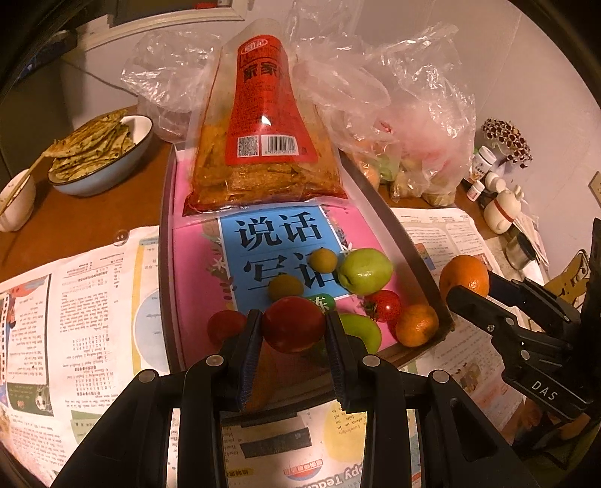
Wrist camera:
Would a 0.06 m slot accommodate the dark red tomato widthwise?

yes

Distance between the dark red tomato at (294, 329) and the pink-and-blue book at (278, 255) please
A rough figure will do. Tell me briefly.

Around 0.11 m.

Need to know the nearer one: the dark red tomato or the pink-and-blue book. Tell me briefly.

The dark red tomato, it seems.

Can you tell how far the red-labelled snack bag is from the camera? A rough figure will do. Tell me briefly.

About 0.19 m from the camera.

